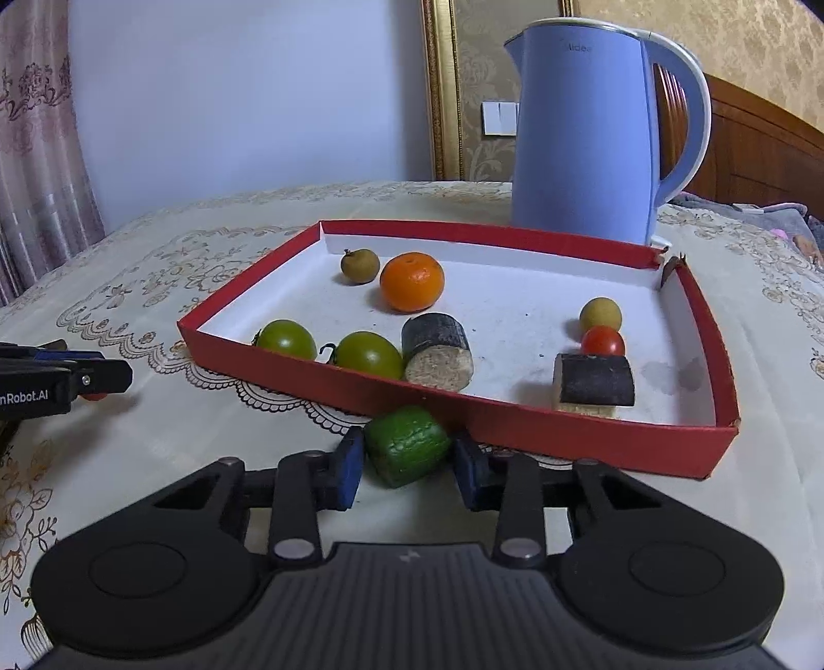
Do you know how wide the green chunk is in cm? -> The green chunk measures 3.0 centimetres across.
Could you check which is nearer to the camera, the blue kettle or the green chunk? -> Weighing the blue kettle against the green chunk for camera distance, the nearer is the green chunk.
